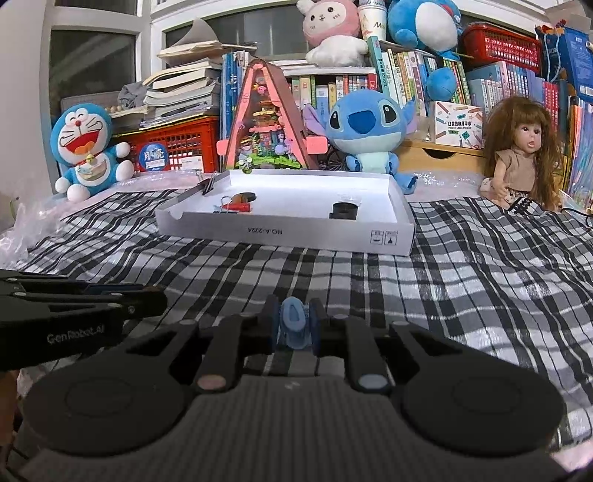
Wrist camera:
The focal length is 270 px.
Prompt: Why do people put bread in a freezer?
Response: Freezing bread keeps it from going moldy or stale as quickly.

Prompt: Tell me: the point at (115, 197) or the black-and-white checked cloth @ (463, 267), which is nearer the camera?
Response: The black-and-white checked cloth @ (463, 267)

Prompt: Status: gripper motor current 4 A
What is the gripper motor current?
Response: The gripper motor current is 4 A.

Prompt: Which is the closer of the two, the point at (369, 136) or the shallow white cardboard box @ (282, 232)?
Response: The shallow white cardboard box @ (282, 232)

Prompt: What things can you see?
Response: Plush toys, a doll, books, red baskets, a white box and a checked cloth.

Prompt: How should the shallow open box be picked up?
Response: Grip it by its side walls and keep it level so the small items inside don't slide out.

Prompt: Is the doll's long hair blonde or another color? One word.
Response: Brown.

